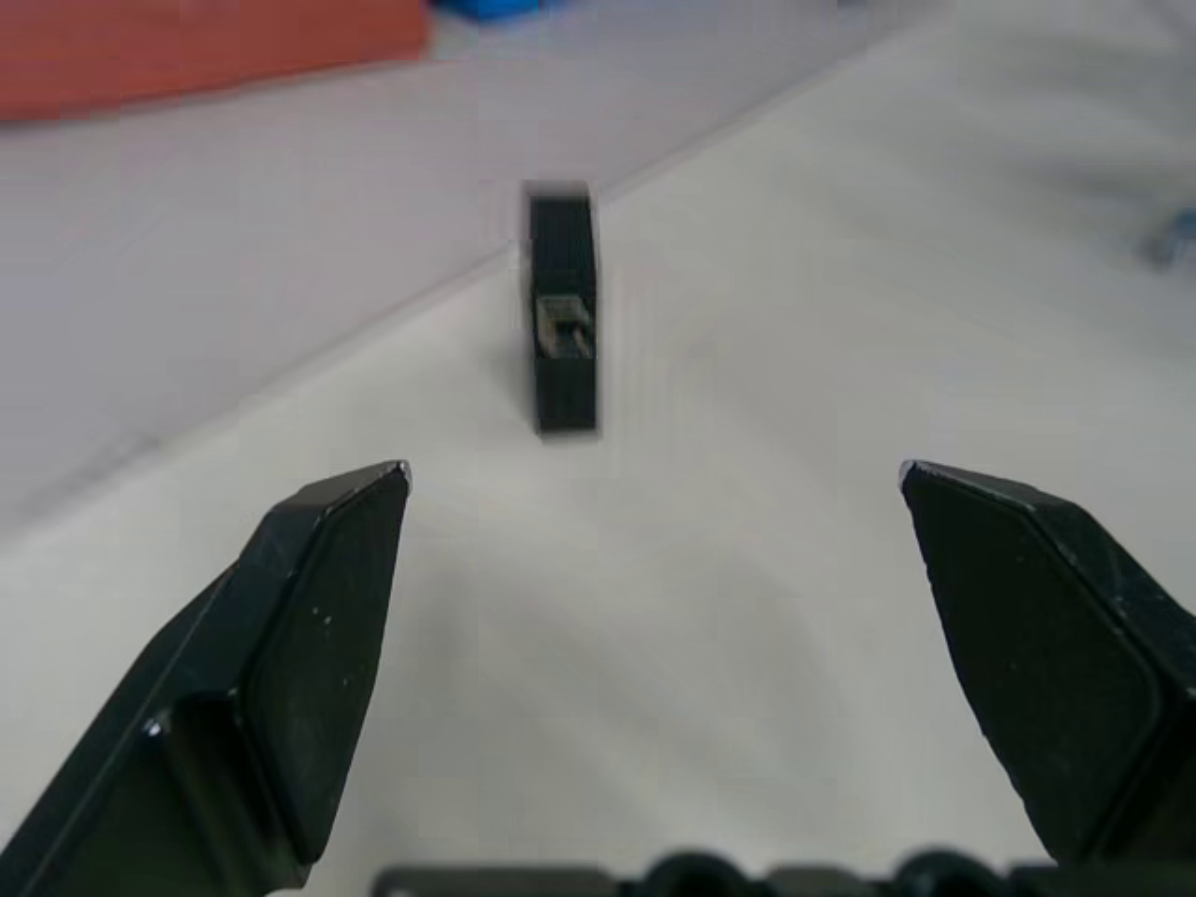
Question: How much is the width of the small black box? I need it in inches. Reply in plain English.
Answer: The real-world width of the small black box is close to 0.7 in.

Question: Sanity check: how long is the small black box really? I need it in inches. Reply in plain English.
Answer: At full length, the small black box measures close to 2.6 in.

